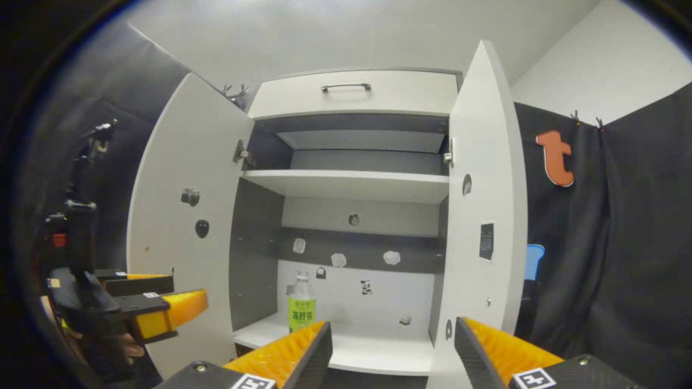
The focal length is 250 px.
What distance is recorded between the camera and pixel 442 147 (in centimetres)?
64.3

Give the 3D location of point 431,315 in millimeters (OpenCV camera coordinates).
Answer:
(240, 399, 587)

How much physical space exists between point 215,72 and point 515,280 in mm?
2841

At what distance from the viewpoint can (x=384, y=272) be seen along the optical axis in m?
0.69

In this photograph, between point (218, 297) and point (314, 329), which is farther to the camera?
point (218, 297)

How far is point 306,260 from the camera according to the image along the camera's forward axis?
744mm

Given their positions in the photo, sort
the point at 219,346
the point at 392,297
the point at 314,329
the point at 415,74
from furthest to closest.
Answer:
the point at 392,297 → the point at 415,74 → the point at 219,346 → the point at 314,329

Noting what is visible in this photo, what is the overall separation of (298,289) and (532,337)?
907 mm

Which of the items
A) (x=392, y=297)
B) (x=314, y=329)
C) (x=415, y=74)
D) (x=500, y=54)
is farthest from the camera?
(x=500, y=54)

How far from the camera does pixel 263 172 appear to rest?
54.0cm

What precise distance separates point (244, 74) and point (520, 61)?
2.69m

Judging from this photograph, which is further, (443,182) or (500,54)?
(500,54)

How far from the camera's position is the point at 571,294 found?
56.5cm

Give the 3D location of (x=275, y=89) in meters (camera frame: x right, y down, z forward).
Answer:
(-0.193, -0.313, 0.566)

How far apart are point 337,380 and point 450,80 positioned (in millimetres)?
1055

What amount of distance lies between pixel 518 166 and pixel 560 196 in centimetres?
84.4

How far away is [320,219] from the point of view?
2.518 feet

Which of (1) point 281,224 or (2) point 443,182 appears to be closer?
(2) point 443,182

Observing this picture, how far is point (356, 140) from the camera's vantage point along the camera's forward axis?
2.285ft

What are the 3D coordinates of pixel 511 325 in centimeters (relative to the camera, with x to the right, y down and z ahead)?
(13.3, 12.0, 13.7)

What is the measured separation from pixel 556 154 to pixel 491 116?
0.87 m

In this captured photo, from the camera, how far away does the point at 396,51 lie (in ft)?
5.73

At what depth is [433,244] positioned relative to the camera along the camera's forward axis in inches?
26.74
